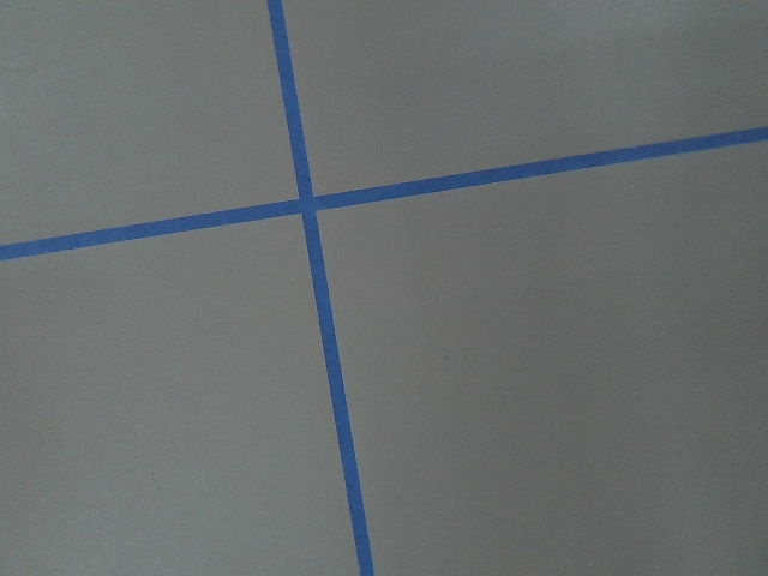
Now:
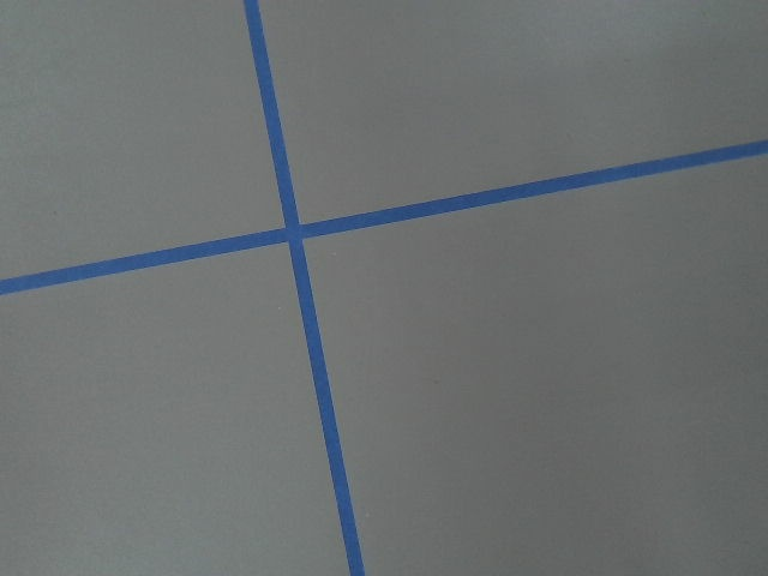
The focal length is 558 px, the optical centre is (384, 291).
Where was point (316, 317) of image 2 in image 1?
[327, 290]
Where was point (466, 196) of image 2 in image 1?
[481, 172]
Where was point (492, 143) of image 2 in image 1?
[509, 119]
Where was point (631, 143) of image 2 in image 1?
[649, 123]
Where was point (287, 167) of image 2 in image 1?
[302, 138]
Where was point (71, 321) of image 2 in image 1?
[80, 287]
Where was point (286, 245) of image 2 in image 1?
[299, 216]
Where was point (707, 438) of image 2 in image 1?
[715, 421]
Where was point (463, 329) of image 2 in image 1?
[475, 306]
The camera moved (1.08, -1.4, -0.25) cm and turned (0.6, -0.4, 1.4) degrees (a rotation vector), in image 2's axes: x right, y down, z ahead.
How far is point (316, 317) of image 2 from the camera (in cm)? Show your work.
In image 1: (327, 290)
Lens distortion: small
With the camera's turn undone = (327, 290) rotated by (-0.6, 0.4, -1.4) degrees = (331, 297)
Shift in y = 297 - 317 = -20 px
Pixels from centre = 297 - 291 = 6 px
Depth = (focal length * move down - pixels from centre * move ahead) / shift = (558 * (-1.4) - 6 * (-0.25)) / (-20) = (-781.2 - (-1.5)) / (-20) = -779.7 / (-20) = 39.0 cm
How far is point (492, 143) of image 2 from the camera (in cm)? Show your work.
In image 1: (509, 119)
Lens distortion: small
With the camera's turn undone = (509, 119) rotated by (-0.6, 0.4, -1.4) degrees = (509, 122)
Shift in y = 122 - 143 = -21 px
Pixels from centre = 122 - 291 = -169 px
Depth = (focal length * move down - pixels from centre * move ahead) / shift = (558 * (-1.4) - (-169) * (-0.25)) / (-21) = (-781.2 - 42.25) / (-21) = -823.45 / (-21) = 39.2 cm
